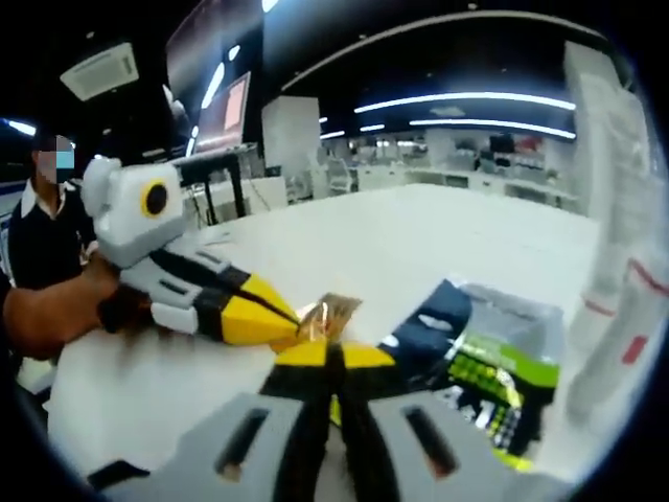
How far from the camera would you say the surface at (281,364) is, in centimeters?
8.8 centimeters
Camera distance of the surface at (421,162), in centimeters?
462.9 centimeters
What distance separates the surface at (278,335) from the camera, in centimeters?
13.7 centimeters
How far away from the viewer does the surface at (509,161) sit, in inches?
124.4 inches
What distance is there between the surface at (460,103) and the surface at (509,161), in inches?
65.5 inches
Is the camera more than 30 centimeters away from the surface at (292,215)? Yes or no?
yes
